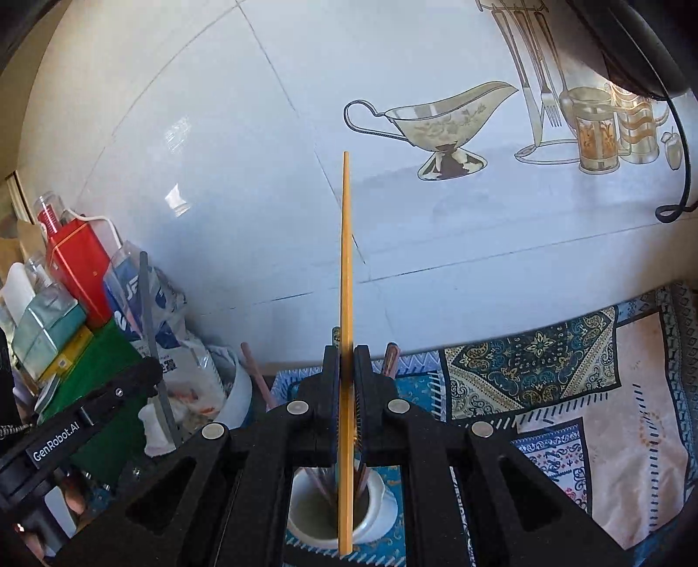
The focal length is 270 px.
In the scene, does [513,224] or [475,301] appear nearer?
[513,224]

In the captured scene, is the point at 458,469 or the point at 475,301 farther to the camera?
the point at 475,301

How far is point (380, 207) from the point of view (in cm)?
21.4

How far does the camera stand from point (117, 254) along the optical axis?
247 millimetres

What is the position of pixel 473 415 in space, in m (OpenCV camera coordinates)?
(0.158, 0.151, 0.267)

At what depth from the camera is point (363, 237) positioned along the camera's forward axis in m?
0.236

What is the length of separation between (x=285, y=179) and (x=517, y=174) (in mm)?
194

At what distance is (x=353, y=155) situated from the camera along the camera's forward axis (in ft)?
0.627

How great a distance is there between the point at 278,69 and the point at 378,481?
338 millimetres

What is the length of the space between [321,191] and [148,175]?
0.698 ft

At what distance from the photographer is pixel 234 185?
0.227m

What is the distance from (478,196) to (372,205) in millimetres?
88

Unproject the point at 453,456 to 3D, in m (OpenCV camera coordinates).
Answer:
(0.032, 0.049, 0.062)

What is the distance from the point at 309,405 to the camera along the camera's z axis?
7.9cm

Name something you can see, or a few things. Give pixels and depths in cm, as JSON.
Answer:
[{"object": "blue patterned cloth", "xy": [523, 371], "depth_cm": 26.2}, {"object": "printed gravy boat", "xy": [436, 122], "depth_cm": 15.9}, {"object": "pale yellow wooden chopstick", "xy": [346, 244], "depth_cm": 14.2}]

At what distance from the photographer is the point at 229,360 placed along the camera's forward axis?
352mm

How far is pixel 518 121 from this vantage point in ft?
0.453

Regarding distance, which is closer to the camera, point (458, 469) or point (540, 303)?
point (458, 469)
